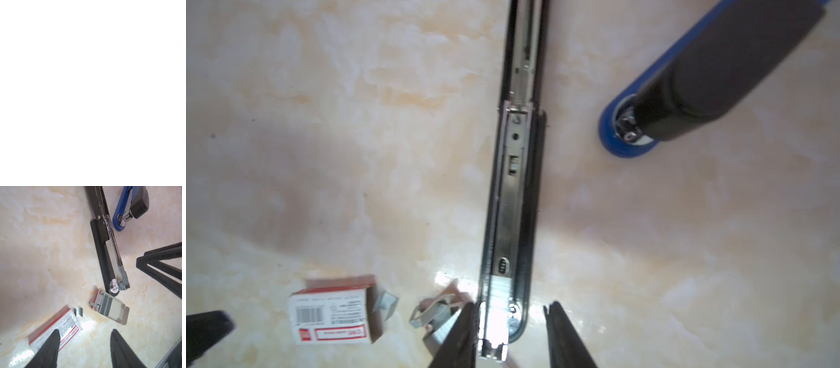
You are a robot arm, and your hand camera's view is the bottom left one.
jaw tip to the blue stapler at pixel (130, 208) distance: 0.231 m.
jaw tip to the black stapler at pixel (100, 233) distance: 0.168 m.
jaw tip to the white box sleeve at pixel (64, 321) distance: 0.067 m.
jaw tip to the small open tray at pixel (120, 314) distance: 0.159 m.
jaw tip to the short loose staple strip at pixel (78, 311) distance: 0.083 m.
